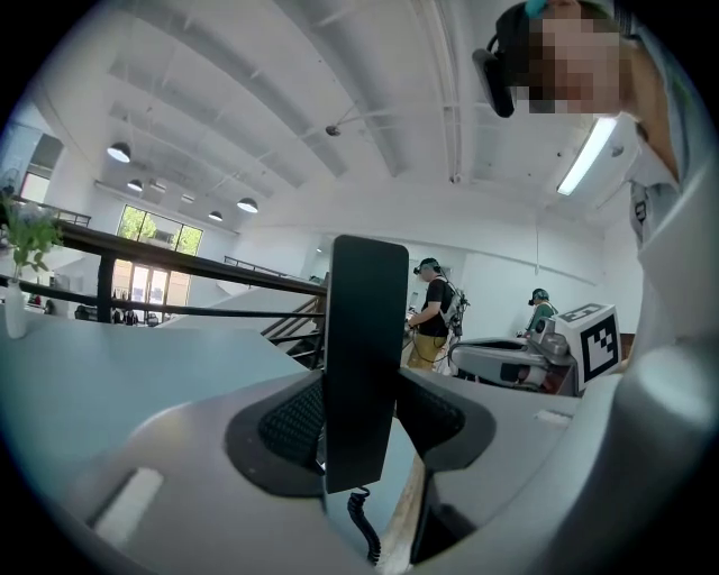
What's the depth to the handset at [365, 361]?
Somewhere near 0.09 meters.
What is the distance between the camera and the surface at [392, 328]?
Roughly 0.09 meters from the viewpoint.
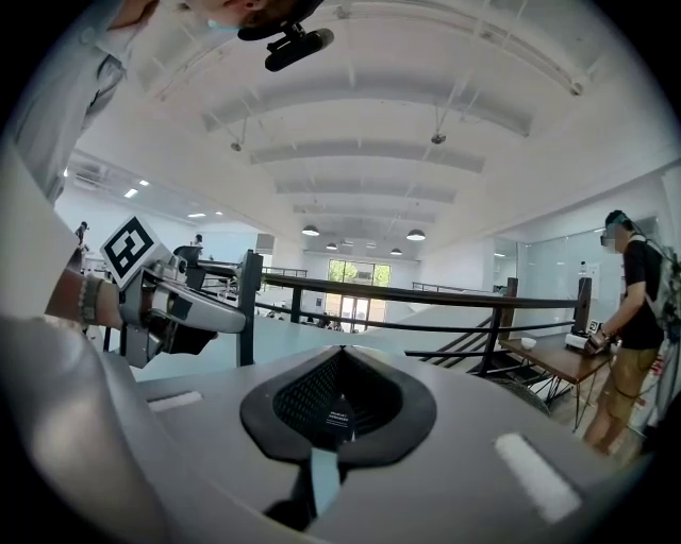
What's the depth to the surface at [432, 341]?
Somewhere near 2.17 meters.
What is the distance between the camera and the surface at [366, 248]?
Roughly 6.24 meters from the viewpoint.
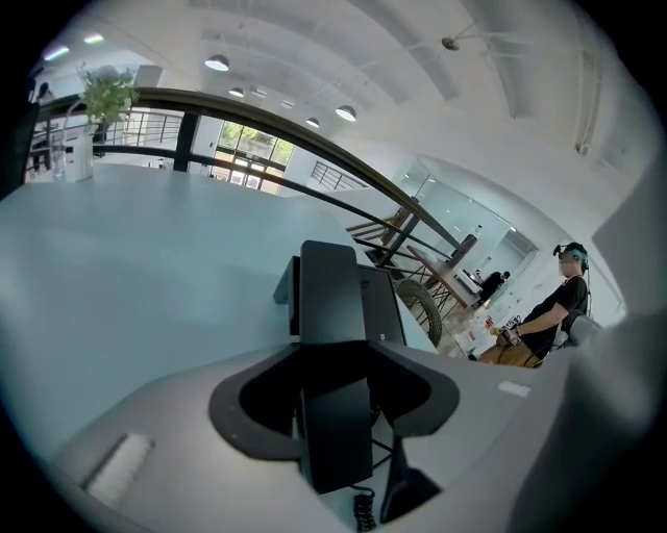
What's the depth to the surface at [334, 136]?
Somewhere near 5.44 meters.
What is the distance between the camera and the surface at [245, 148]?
Roughly 5.14 meters from the viewpoint.
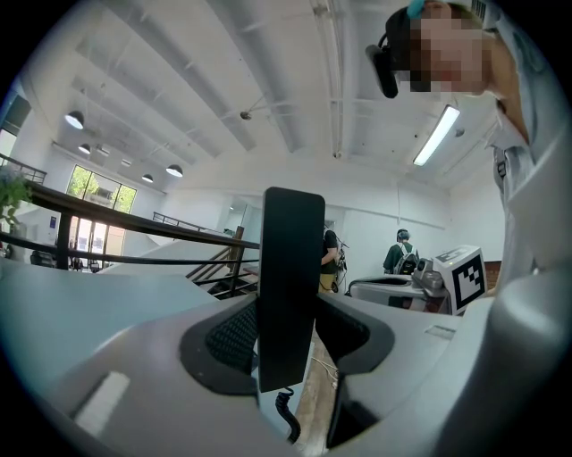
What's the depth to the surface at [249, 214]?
Somewhere near 5.26 meters.
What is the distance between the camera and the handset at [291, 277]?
Roughly 0.09 meters from the viewpoint.
